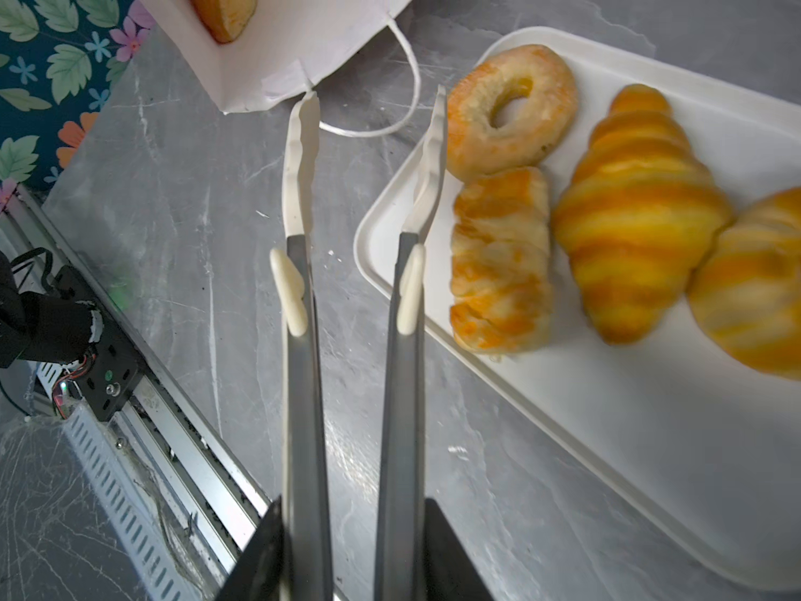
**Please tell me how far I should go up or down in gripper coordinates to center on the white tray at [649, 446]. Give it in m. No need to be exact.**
Down: 0.07 meters

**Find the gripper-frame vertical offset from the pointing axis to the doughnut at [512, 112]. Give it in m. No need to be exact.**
Up: 0.09 meters

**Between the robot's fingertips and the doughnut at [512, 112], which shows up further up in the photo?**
The doughnut at [512, 112]

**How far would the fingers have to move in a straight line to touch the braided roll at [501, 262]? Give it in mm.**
165 millimeters

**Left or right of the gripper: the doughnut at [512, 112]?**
Right

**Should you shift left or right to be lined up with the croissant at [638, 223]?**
Right

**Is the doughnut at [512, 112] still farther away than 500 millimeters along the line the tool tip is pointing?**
Nope

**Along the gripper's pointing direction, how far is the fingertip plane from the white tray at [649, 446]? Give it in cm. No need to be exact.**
9 centimeters

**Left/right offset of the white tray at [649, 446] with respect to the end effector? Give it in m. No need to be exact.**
Right: 0.17 meters

